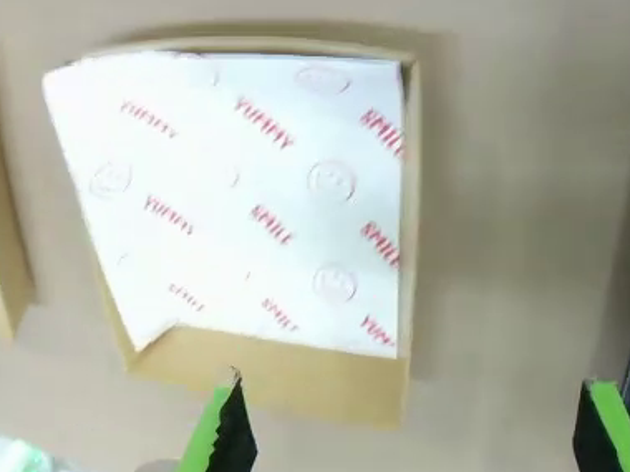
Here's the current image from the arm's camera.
What's the camera's distance to the empty box @ 285,386?
Options: 251 millimetres | 161 millimetres
251 millimetres
Does point 355,194 appear deeper in the image than point 320,332?
Options: No | Yes
No
Give me the range from the camera to point 224,300.
Options: 262 millimetres | 141 millimetres
262 millimetres
Which one is more in the foreground, point 329,393 or point 486,252?
Options: point 486,252 | point 329,393
point 486,252
Distance of the empty box @ 285,386 relative to point 486,252?
Options: 192 millimetres | 102 millimetres | 29 millimetres | 55 millimetres
102 millimetres
How far does point 20,83 lie from the point of view of this shot?
Options: 117 millimetres | 26 millimetres | 247 millimetres | 55 millimetres
247 millimetres
